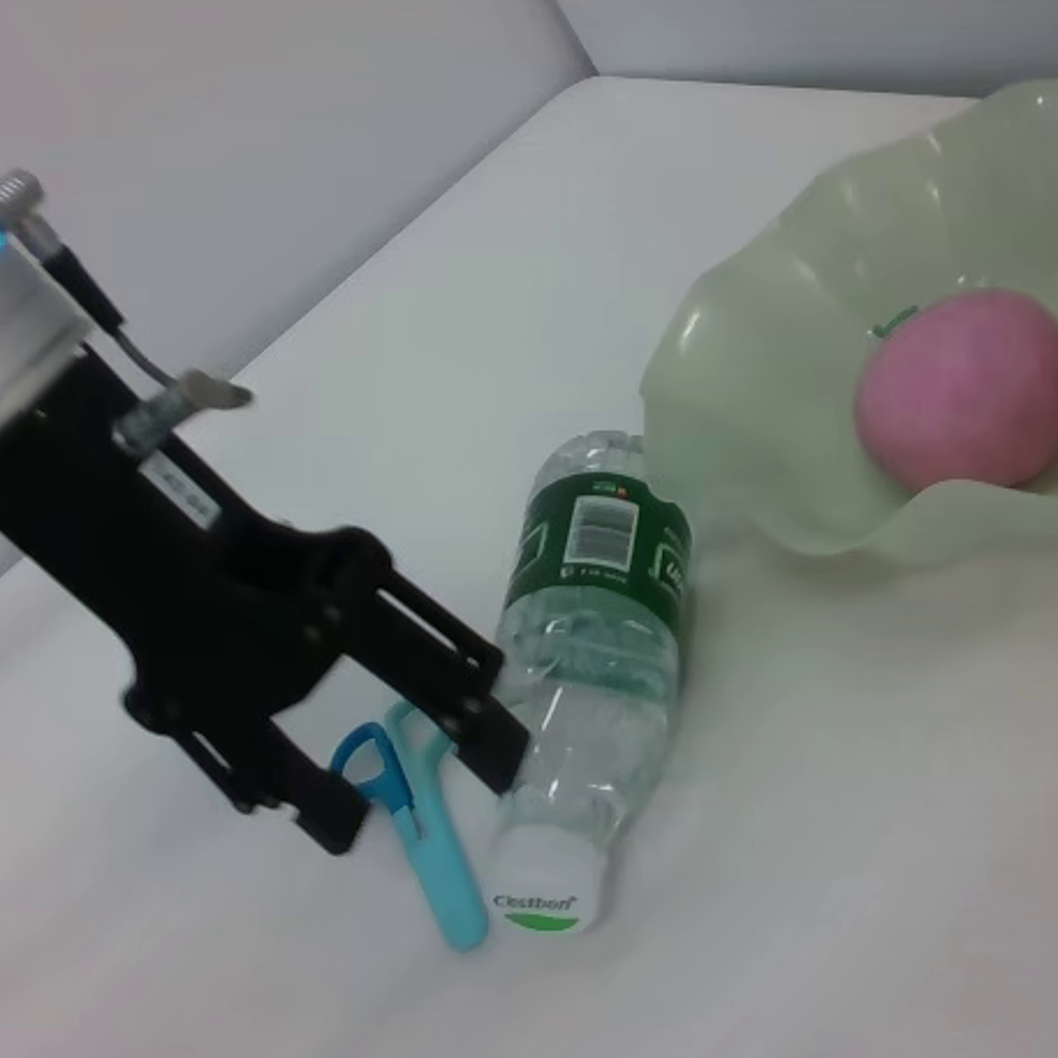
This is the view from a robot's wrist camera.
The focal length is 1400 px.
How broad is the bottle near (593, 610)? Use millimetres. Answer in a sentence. A grasp on the bottle near (593, 610) requires a jaw opening of about 53 millimetres.
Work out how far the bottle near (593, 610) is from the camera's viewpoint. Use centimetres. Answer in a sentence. Measured from the camera, the bottle near (593, 610) is 42.7 centimetres away.
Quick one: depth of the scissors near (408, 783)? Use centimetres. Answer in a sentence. In this image, the depth of the scissors near (408, 783) is roughly 49.0 centimetres.
